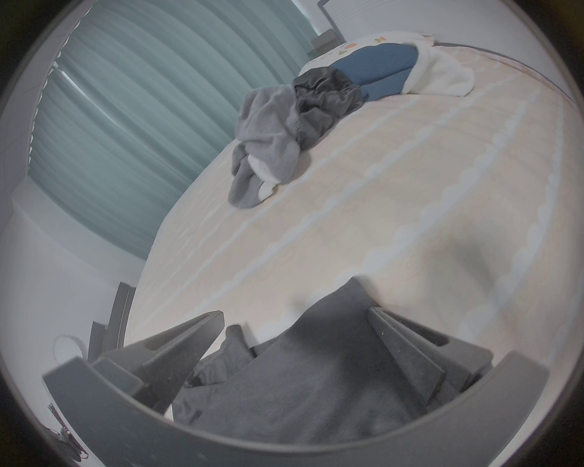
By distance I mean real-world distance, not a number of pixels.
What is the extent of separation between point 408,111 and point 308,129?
0.155 meters

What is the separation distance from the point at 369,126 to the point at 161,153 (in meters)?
1.659

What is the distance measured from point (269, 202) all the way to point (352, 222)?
0.131m

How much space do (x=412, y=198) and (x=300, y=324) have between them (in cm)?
13.5

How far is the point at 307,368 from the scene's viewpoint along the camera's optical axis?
8.4cm

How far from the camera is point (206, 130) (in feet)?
3.523

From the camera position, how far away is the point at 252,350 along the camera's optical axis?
0.126m

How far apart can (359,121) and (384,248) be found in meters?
0.221

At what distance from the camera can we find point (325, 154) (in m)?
0.211

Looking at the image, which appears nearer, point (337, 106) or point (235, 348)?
point (235, 348)

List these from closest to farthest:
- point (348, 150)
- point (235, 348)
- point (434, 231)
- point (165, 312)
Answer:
1. point (434, 231)
2. point (235, 348)
3. point (348, 150)
4. point (165, 312)

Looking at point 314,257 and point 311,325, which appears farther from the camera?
point 314,257

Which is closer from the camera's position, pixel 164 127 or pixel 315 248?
pixel 315 248

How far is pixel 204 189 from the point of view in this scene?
582mm

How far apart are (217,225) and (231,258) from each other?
11.8 centimetres

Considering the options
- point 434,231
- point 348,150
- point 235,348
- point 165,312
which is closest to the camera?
point 434,231

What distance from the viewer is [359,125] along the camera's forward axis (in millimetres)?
204

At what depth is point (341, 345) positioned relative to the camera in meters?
0.084

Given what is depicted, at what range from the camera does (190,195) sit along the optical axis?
0.779 metres

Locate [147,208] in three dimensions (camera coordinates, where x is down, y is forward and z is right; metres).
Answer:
(-0.281, 1.367, -1.615)

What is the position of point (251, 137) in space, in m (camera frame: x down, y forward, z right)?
(-0.146, 0.212, -0.061)

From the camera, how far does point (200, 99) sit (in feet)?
2.897

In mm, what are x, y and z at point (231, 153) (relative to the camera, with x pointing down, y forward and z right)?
(-375, 657, -280)
